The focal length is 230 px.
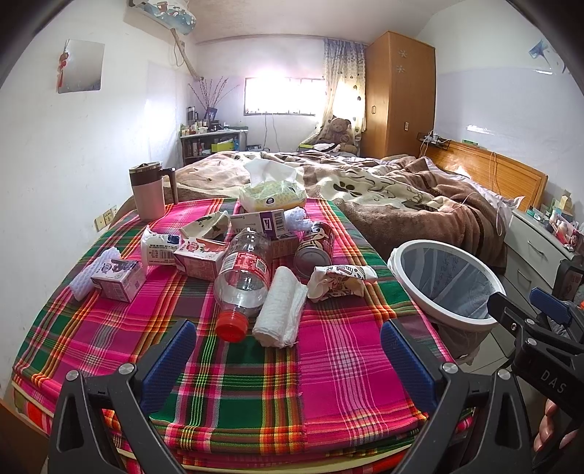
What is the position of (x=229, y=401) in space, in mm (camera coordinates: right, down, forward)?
(-50, 121, 155)

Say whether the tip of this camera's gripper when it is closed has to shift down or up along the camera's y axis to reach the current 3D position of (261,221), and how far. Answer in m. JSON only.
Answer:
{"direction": "up", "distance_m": 0.085}

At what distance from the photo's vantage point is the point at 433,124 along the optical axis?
1668mm

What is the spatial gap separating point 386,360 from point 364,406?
0.056 meters

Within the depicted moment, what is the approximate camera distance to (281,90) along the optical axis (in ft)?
7.236

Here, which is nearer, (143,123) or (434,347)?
(434,347)

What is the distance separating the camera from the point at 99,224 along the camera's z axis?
41.83 inches

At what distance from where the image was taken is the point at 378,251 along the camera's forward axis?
0.674 metres

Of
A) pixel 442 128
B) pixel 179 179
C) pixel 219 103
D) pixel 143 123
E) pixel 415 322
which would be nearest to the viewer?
pixel 415 322

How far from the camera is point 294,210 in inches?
12.32

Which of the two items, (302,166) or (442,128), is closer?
(302,166)

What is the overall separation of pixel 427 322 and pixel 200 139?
8.956ft

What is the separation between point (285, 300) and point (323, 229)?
0.139 m

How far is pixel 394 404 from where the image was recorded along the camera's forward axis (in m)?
0.149

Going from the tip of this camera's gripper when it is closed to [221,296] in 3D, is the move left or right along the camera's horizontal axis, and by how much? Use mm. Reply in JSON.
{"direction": "left", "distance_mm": 67}

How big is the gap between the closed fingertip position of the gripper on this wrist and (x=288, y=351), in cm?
9.3

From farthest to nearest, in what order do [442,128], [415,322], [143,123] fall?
[442,128]
[143,123]
[415,322]

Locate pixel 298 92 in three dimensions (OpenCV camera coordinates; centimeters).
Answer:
(10.5, -201.2, 221.7)

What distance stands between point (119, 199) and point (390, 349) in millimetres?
1791

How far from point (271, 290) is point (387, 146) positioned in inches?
85.53

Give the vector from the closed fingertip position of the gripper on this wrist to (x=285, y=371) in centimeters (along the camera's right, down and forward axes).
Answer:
(-0.4, 6.9, 5.4)

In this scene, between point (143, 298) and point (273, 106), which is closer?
point (143, 298)

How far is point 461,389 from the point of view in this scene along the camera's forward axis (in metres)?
0.049

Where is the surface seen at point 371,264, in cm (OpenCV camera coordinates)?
(12.9, 1.3, 33.7)

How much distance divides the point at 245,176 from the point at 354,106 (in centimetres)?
213.6

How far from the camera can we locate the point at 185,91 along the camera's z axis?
1.880 meters

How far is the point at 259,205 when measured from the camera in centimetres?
45.3
